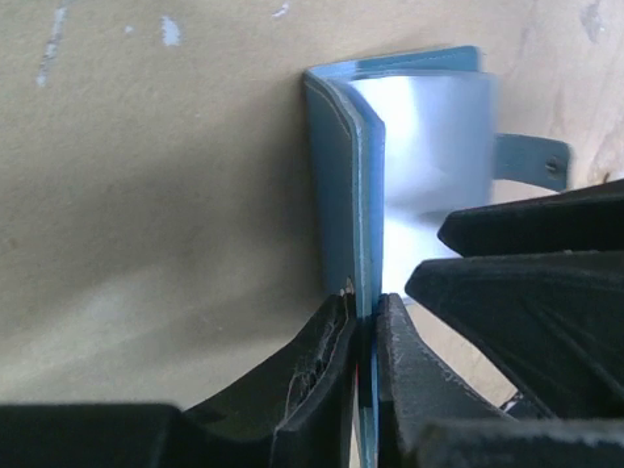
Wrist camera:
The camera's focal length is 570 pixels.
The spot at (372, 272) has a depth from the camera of 0.13 m.
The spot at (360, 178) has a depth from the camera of 0.13 m.
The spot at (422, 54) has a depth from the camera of 0.22 m.
